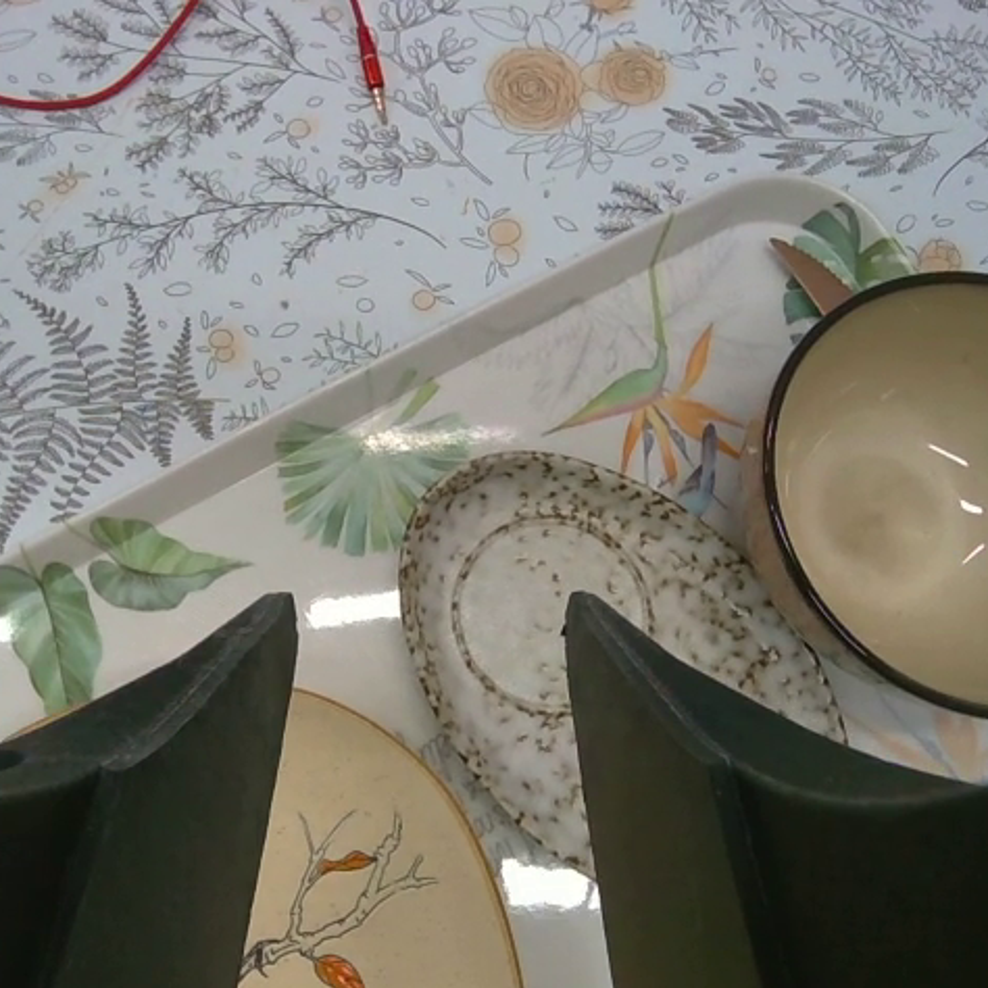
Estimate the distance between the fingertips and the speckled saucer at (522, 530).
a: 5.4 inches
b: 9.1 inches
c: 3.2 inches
a: 5.4 inches
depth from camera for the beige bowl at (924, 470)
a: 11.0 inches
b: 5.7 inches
a: 11.0 inches
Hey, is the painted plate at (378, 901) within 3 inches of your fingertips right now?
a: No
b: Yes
a: No
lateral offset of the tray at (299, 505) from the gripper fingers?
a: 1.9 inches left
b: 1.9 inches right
a: 1.9 inches left
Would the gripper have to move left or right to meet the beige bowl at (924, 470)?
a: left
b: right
b: right
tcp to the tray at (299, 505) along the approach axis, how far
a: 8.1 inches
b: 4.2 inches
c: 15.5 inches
b: 4.2 inches
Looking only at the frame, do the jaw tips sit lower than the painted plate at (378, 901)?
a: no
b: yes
a: no
